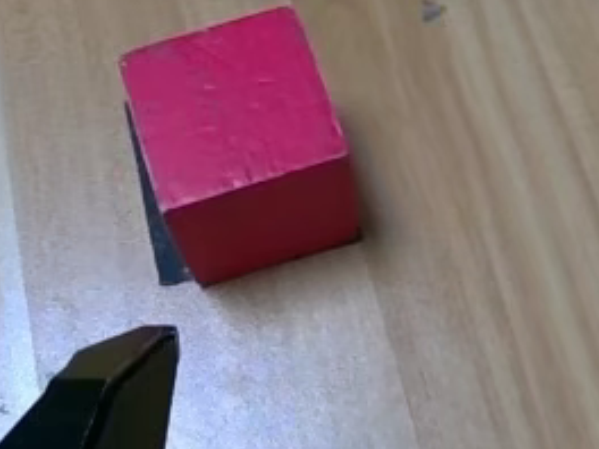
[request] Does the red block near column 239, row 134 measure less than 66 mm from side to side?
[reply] yes
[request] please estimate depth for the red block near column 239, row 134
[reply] about 17.8 cm
